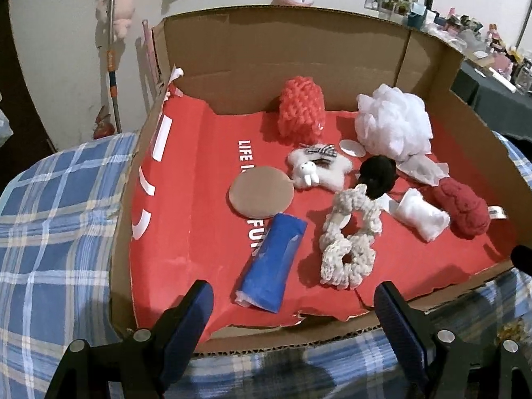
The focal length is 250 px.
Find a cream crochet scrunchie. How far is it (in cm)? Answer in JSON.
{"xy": [338, 273], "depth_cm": 16.0}
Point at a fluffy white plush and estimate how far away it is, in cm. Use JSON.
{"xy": [392, 121], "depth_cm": 22.3}
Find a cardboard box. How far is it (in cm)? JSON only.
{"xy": [237, 57], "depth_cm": 22.3}
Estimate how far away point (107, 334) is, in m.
0.13
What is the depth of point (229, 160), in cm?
23.7
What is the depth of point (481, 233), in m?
0.20
